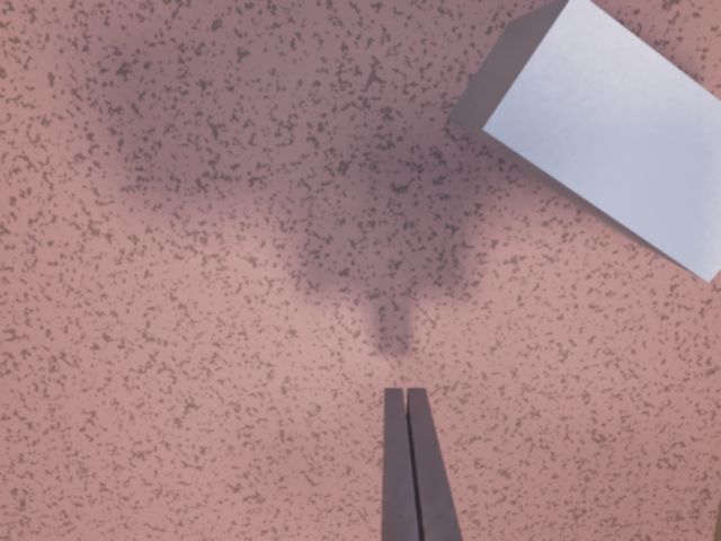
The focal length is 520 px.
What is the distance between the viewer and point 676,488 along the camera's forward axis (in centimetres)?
18.8

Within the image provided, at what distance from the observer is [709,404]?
176mm

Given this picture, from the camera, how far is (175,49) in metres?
0.139

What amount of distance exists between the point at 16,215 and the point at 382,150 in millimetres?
110

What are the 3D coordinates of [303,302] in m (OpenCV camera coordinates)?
(-0.018, 0.010, 0.163)

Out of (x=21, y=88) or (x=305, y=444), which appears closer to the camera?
(x=21, y=88)

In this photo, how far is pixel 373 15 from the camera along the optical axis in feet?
0.449

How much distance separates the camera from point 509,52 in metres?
0.118

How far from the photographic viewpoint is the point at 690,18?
0.137 meters

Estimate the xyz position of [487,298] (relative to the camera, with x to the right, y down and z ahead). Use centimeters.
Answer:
(4.0, 0.9, 16.3)

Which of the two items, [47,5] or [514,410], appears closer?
[47,5]

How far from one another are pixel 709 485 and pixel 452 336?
11.3 centimetres

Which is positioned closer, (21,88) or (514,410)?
(21,88)

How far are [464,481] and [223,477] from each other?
86mm

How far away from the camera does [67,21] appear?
0.449 ft

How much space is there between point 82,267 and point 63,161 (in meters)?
0.032

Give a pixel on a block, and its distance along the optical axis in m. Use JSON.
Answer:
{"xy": [605, 129], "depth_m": 0.104}

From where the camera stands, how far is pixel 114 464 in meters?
0.183
